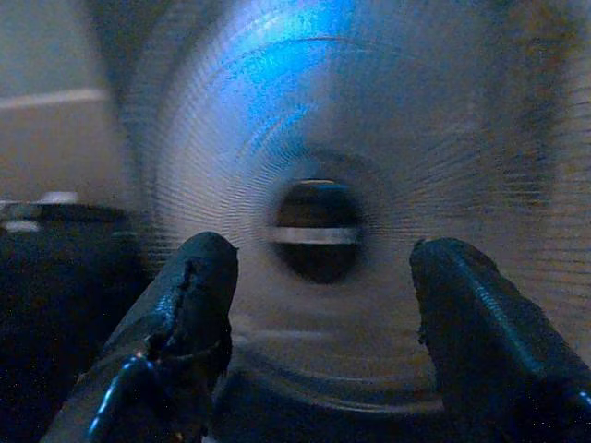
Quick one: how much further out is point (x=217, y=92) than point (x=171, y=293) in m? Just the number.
0.236
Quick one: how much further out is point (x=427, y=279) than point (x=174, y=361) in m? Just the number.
0.030
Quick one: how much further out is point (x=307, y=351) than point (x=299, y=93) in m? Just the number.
0.104
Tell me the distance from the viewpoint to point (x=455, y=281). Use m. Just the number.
0.077
